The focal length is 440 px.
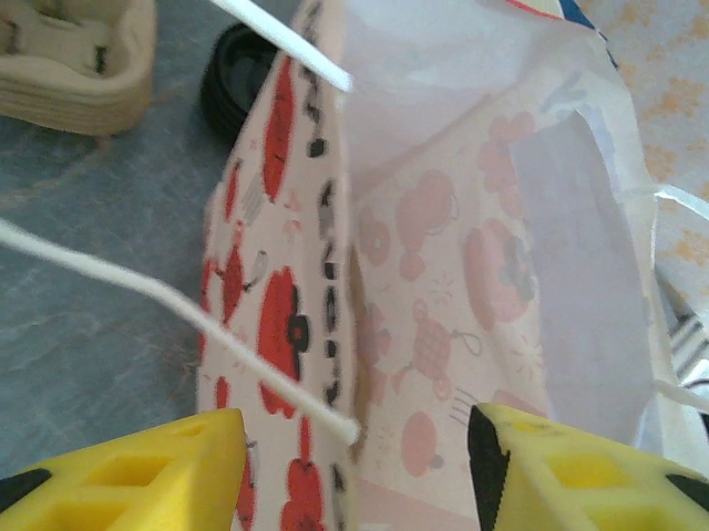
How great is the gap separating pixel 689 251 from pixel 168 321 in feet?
2.407

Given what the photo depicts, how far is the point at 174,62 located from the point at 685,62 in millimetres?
657

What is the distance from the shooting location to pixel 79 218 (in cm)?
30.5

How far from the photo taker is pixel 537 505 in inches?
2.34

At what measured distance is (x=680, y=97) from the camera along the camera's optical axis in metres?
0.606

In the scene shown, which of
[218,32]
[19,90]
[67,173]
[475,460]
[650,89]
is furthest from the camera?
[650,89]

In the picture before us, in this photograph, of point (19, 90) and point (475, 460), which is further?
point (19, 90)

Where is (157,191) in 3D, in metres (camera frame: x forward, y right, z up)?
(0.335, -0.148, 0.058)

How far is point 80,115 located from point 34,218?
8.3 centimetres

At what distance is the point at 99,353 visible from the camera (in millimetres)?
292

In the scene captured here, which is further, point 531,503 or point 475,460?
point 475,460

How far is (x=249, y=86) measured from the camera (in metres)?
0.338

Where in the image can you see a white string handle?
(166,294)

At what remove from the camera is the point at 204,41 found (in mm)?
383

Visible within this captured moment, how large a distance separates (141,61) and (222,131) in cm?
8.7

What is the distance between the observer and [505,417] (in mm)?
82

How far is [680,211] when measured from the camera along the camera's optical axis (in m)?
0.648

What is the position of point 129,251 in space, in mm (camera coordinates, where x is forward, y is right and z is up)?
(316, -160, 11)
